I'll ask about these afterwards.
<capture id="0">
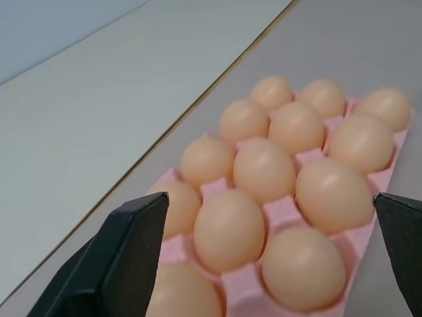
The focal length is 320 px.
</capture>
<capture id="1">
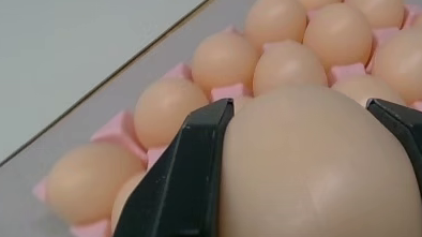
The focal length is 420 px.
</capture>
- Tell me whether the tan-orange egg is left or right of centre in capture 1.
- Left
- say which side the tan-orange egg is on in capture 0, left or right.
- Right
